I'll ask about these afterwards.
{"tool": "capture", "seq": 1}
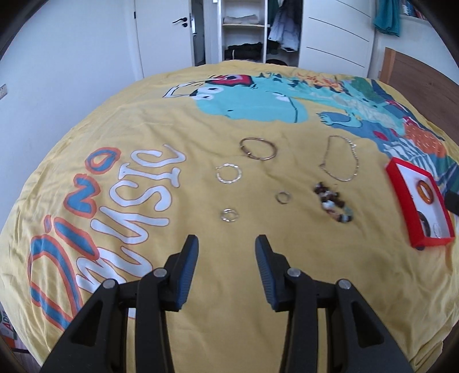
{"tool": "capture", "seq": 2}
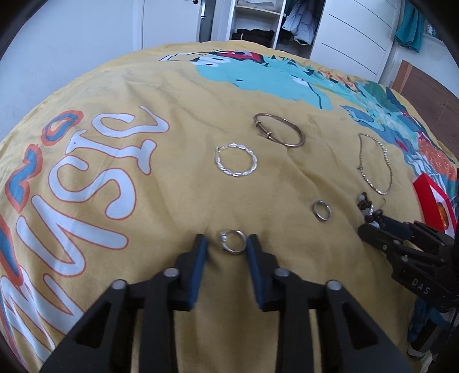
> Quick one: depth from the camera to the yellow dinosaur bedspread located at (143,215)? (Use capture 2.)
About 0.11 metres
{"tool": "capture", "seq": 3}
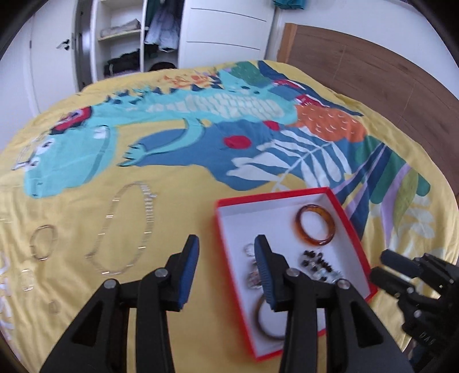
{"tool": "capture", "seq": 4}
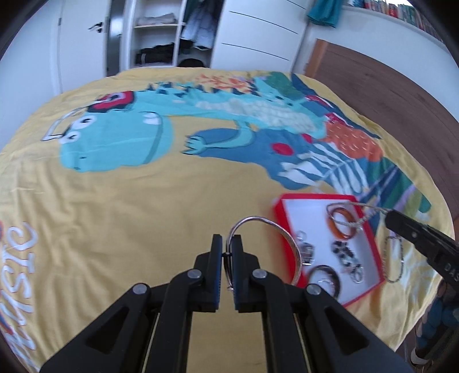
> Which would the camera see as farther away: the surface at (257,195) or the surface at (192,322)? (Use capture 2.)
The surface at (257,195)
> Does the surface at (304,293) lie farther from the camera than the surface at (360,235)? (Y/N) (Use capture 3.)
N
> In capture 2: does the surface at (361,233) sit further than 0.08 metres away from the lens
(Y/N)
Y
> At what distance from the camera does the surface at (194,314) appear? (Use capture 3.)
About 0.16 metres
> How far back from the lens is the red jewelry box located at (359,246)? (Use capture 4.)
About 0.28 metres
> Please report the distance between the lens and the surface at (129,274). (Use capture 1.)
About 0.16 metres
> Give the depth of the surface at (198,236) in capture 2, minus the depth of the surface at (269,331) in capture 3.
-0.06 metres
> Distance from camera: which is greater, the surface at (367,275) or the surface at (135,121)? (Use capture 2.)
The surface at (135,121)
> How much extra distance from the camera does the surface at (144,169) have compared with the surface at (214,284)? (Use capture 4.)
About 0.23 metres
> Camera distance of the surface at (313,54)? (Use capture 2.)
About 0.93 metres
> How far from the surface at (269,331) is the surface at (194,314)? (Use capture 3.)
About 0.09 metres
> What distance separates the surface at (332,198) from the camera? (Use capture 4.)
About 0.32 metres
